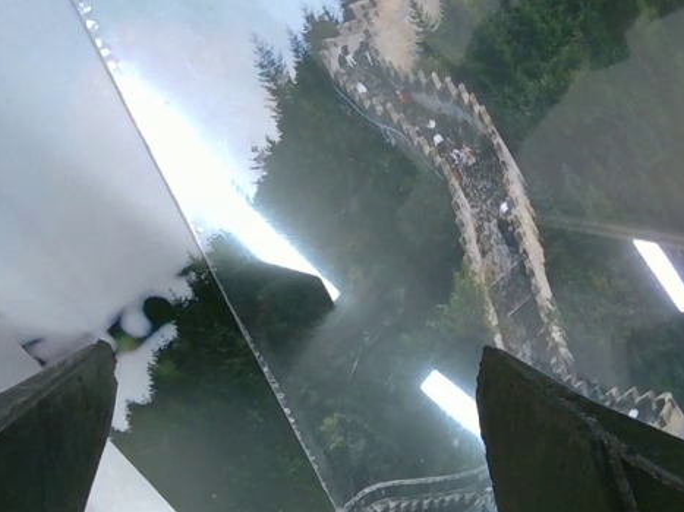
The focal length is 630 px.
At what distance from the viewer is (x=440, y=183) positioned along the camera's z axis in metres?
0.187

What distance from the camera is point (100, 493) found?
0.504 ft

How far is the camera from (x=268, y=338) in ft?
0.554

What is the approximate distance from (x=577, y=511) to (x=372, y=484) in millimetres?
106

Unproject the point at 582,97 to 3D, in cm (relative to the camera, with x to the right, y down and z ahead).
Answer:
(7.5, -5.0, 20.7)

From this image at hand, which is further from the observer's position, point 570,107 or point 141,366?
point 570,107

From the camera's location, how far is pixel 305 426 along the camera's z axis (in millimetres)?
179

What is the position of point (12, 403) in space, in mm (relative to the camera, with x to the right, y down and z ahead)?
(-54, 24, 99)

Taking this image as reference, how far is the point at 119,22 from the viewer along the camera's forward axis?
138 mm

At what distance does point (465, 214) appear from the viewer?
19.3 cm

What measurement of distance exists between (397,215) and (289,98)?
4.6 centimetres

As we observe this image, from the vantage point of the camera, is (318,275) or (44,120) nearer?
(44,120)

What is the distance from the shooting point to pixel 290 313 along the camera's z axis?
171mm

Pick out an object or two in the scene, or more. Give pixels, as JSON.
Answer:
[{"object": "clear sheet", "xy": [574, 221]}]

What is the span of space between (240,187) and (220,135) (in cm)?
1.4

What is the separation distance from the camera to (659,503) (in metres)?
0.077

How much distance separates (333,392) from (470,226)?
65mm

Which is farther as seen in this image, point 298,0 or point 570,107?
point 570,107
